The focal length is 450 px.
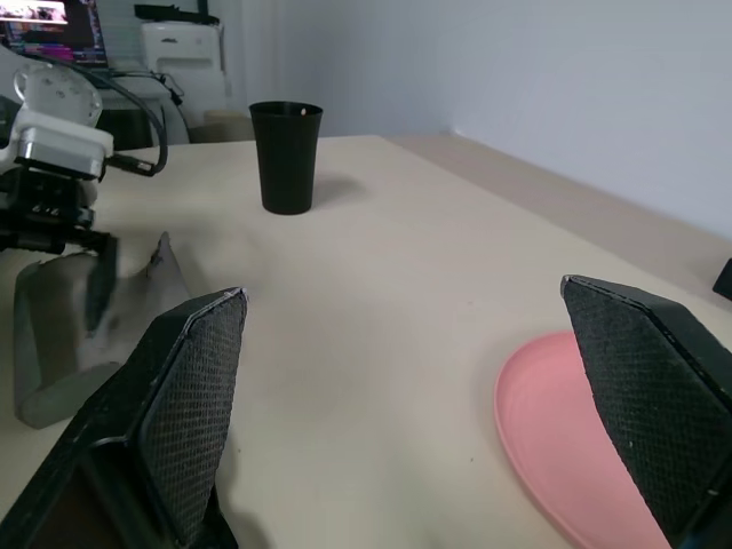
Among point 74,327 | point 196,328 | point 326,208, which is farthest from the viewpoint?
point 326,208

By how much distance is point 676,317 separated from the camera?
2.79 inches

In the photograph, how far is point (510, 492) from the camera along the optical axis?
0.24m

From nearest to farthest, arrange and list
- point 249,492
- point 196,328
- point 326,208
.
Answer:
point 196,328, point 249,492, point 326,208

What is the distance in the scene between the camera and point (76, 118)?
31.7cm

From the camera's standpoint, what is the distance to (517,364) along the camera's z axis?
304 mm

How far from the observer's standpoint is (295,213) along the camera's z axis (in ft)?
1.73

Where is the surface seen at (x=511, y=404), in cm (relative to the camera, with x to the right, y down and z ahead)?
(9.3, 8.1, 28.2)

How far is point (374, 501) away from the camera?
23.2 cm

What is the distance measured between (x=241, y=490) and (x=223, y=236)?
11.58 inches

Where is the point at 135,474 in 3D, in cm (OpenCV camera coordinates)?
(-2.9, 2.6, 5.8)

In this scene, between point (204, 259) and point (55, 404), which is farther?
point (204, 259)

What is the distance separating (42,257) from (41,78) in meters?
0.17

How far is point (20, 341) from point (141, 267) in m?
0.13

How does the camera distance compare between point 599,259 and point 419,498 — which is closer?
point 419,498

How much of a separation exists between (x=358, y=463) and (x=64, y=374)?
177 mm

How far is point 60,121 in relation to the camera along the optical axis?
0.29m

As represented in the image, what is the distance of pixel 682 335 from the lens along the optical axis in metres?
0.07

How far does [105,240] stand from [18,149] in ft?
0.26

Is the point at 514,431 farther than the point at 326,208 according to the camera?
No

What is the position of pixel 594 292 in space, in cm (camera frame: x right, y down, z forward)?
(4.5, 0.3, 8.8)

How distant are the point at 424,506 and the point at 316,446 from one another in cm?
6.7

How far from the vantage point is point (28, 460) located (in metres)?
0.24
